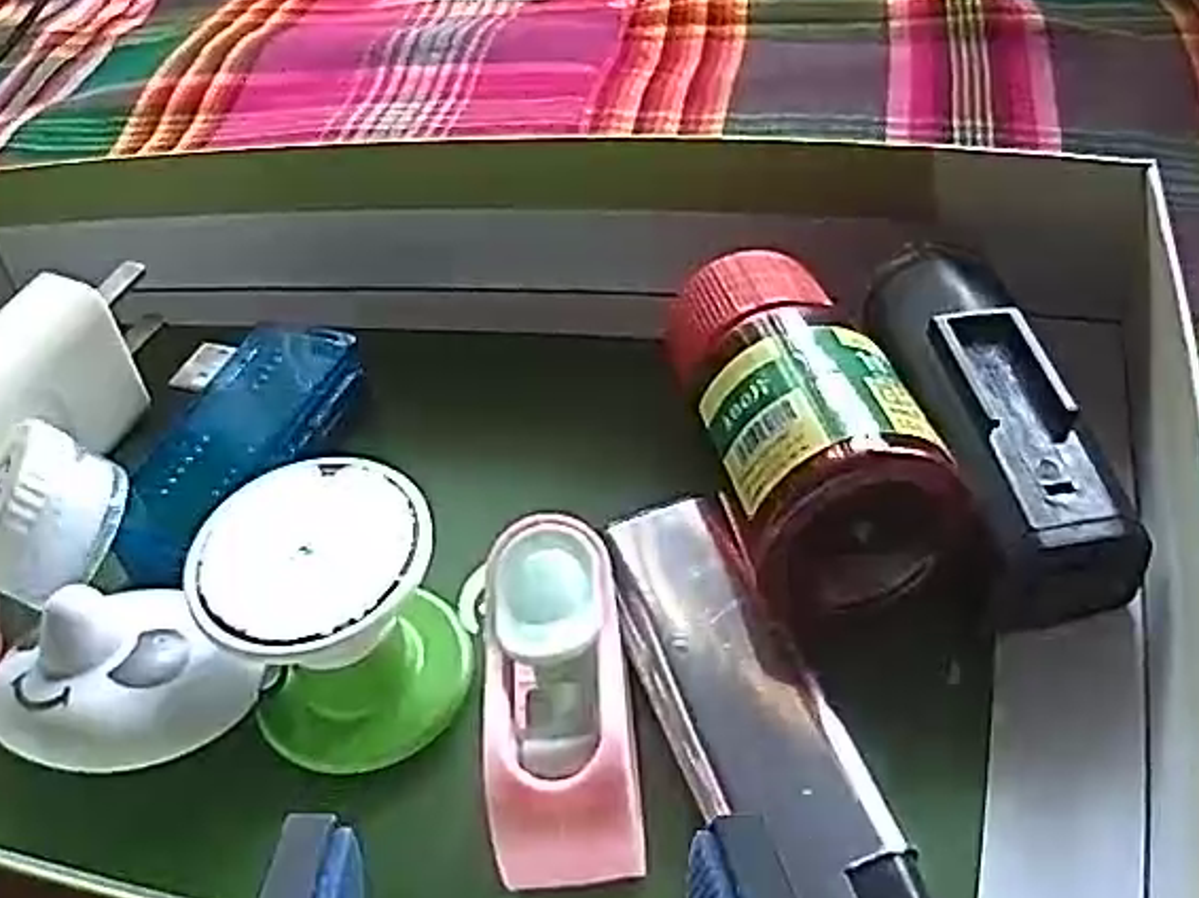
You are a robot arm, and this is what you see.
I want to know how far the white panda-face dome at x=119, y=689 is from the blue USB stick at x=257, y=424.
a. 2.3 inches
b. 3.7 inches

a

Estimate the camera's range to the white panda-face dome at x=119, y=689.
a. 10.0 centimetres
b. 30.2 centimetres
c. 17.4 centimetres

c

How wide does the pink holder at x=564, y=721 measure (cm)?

1.8 centimetres

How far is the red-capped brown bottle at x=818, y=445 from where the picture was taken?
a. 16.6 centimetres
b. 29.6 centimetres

a

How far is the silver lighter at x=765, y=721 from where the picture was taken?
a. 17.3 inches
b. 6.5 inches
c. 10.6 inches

b

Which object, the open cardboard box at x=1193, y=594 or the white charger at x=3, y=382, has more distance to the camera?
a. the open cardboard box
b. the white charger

b

